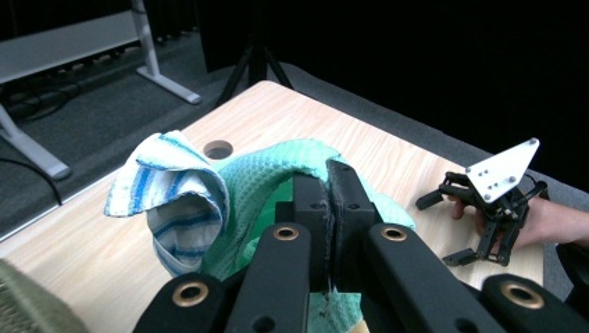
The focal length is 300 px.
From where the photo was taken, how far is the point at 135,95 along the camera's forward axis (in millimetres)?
1716

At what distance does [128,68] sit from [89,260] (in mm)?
1879

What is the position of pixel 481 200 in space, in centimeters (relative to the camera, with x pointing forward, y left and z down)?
(40.1, -25.0, 4.5)

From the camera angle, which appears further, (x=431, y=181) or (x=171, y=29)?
(x=171, y=29)

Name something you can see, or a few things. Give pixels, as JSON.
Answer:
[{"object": "blue-and-white striped cloth", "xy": [177, 201]}, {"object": "green cloth", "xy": [264, 188]}]

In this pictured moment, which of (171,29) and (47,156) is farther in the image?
(171,29)

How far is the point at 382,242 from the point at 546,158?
68.32 inches

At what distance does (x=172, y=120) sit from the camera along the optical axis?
5.244ft

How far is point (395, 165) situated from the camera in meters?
0.546

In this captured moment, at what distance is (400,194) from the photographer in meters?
0.499

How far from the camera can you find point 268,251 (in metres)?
0.065

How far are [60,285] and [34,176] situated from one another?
3.994 feet

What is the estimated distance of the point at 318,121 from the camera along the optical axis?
0.612 m

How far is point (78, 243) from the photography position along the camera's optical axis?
37.6cm

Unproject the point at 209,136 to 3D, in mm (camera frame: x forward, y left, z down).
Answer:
(544, 155, -54)

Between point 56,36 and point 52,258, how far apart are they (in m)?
1.511

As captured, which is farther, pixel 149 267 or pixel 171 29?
pixel 171 29

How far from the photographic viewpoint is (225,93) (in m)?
1.633
